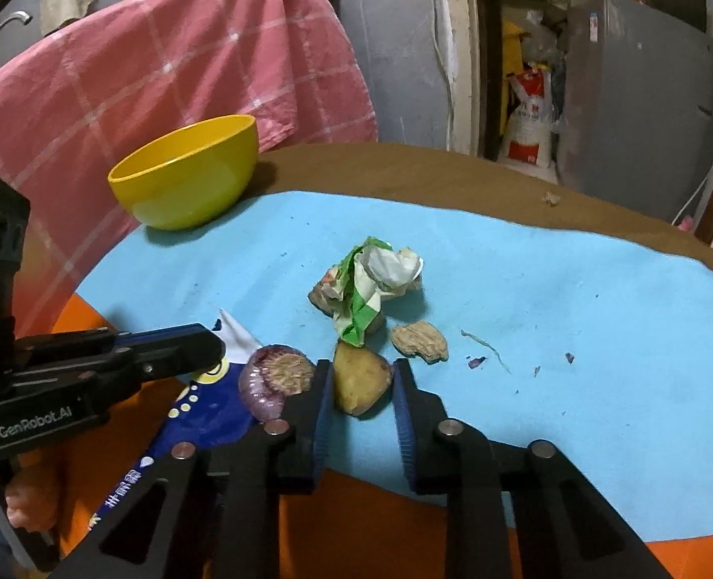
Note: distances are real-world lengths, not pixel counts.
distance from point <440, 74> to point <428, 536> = 635 mm
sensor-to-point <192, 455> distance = 62 mm
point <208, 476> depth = 61 mm
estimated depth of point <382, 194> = 195 mm
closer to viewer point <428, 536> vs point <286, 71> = Point <428, 536>
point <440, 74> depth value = 461 mm
